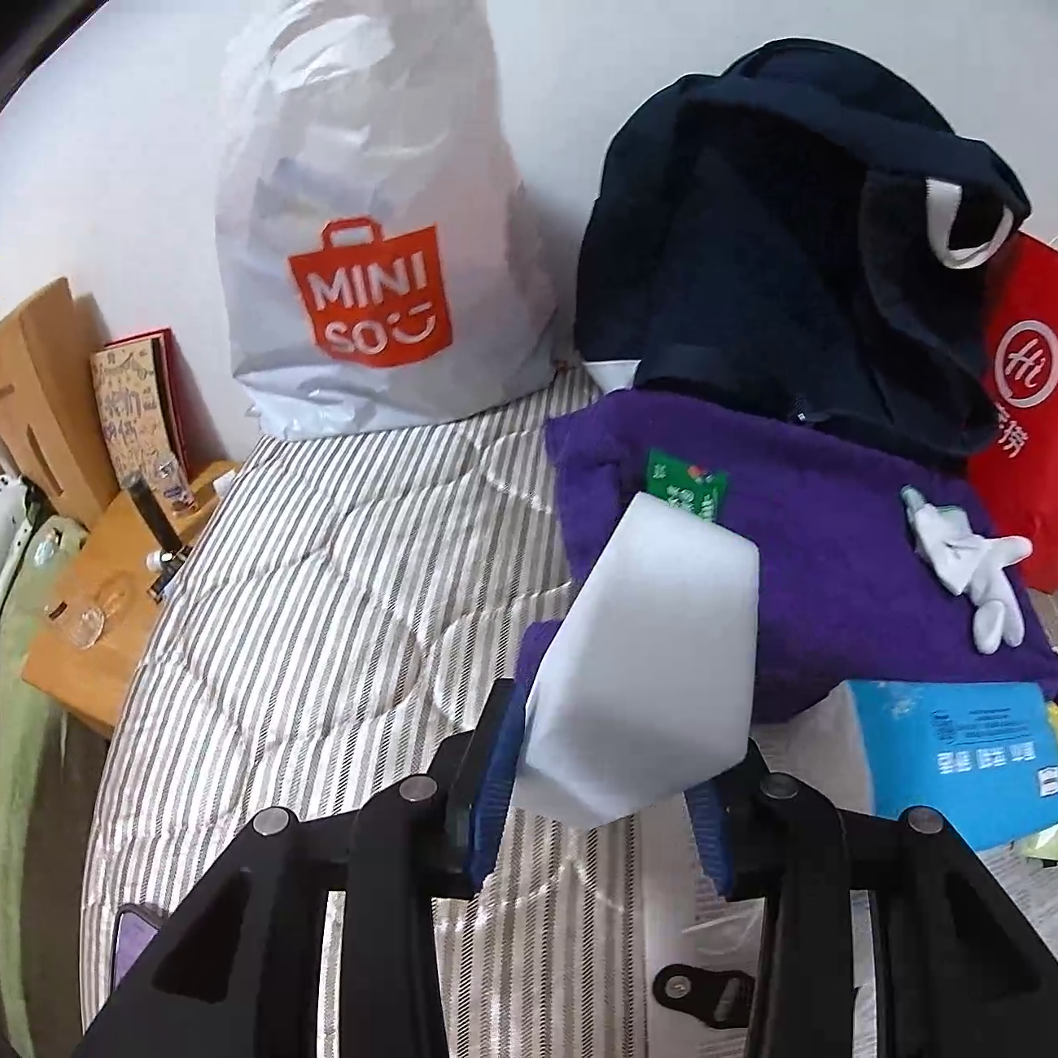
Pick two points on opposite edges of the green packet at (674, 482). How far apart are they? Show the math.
Real size: about 5.3 cm
Opposite edges: (646, 472), (722, 499)
Size in the image = sqrt((722 - 646)^2 + (499 - 472)^2) = 81 px
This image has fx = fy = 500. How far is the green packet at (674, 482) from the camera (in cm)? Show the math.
Distance = focal length * real size / size in the image = 500 * 5.3 / 81 = 32.7 cm
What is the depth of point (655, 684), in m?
0.078
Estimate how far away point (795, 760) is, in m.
0.218
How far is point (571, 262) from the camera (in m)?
0.386
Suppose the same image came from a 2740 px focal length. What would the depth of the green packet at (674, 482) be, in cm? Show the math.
Distance = focal length * real size / size in the image = 2740 * 5.3 / 81 = 179.3 cm
